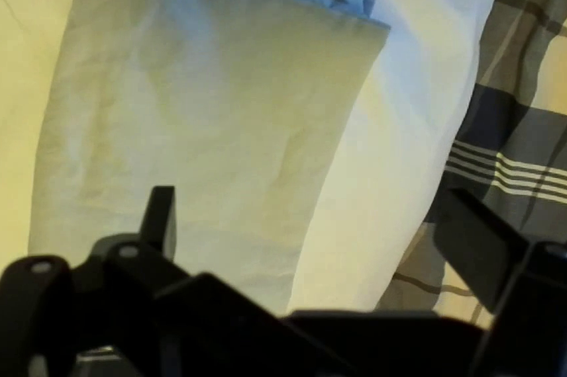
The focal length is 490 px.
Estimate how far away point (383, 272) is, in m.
0.439
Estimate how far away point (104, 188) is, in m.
0.336
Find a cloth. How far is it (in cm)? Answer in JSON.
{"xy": [206, 41], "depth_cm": 30.9}
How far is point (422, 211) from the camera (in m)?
0.425
